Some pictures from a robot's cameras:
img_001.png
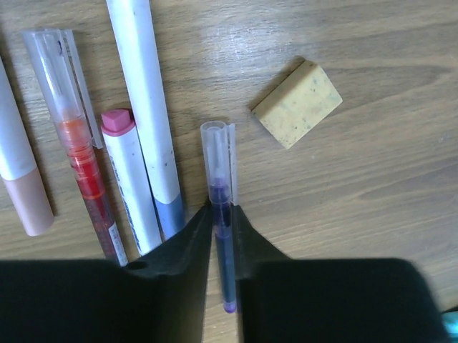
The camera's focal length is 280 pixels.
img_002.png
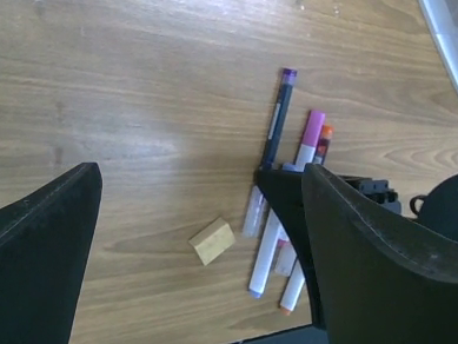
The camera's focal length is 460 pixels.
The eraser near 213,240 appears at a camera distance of 36 cm.
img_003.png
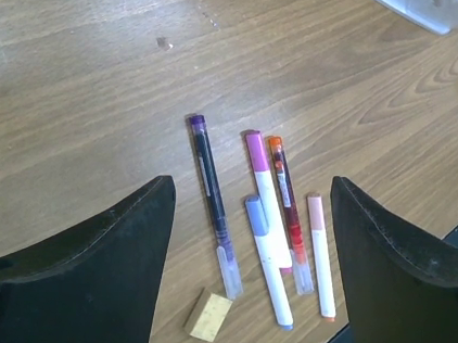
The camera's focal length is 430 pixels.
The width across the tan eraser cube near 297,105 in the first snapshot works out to 3 cm.
